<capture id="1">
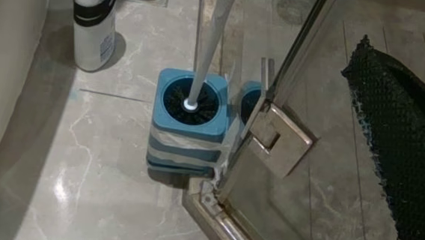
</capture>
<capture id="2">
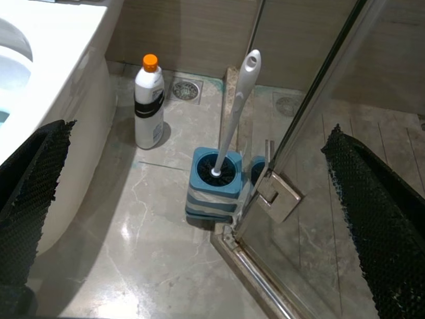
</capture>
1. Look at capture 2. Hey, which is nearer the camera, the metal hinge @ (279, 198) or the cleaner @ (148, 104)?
The metal hinge.
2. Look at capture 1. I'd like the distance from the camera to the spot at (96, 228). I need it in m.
~0.727 metres.
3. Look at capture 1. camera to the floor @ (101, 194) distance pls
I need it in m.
~0.756 metres.
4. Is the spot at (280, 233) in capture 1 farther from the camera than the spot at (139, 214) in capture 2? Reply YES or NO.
NO.
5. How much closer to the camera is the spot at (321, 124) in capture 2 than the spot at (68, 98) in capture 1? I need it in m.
0.450 metres.
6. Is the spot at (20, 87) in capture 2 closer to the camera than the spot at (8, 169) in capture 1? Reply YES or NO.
YES.
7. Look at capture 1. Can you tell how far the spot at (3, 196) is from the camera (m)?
~0.716 metres.
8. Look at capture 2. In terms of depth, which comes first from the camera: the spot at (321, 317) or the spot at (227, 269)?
The spot at (321, 317).
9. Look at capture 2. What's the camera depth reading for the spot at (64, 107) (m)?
~0.448 metres.
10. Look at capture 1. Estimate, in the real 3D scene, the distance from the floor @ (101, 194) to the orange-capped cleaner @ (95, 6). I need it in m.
~0.296 metres.
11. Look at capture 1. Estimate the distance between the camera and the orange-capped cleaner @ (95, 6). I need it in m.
~0.726 metres.
